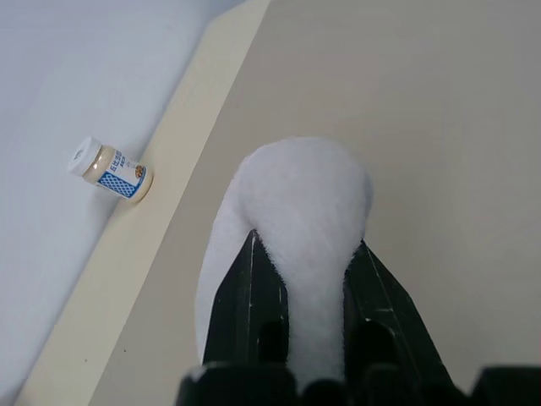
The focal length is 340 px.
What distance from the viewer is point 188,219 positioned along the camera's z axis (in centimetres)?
40.6

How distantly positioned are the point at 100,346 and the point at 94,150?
10.35 inches

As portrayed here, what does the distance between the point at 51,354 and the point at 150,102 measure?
0.454m

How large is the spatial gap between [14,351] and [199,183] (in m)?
0.396

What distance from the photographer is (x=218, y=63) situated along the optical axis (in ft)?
1.941

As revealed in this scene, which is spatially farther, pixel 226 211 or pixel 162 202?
pixel 162 202

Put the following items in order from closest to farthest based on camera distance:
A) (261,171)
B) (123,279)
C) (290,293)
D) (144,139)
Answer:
(290,293), (261,171), (123,279), (144,139)

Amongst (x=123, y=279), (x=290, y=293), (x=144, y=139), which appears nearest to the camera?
(x=290, y=293)

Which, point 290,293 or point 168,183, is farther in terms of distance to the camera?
point 168,183

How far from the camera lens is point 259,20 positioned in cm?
56.1

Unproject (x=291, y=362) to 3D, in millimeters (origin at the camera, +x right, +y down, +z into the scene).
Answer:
(4, 30, 64)

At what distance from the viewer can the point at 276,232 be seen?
71 mm

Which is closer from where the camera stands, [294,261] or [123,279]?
[294,261]

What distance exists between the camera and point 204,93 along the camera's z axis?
0.567 metres

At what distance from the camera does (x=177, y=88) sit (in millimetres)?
671

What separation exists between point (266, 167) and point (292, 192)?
17mm

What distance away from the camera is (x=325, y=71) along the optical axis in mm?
357

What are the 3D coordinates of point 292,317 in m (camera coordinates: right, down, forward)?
(0.004, 0.022, 0.065)

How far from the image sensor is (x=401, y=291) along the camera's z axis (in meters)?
0.066

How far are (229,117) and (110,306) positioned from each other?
0.302 meters

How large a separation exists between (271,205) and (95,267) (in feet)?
1.815

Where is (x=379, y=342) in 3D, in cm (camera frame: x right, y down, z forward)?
(2.0, 2.5, 6.1)

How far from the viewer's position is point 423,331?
0.062m
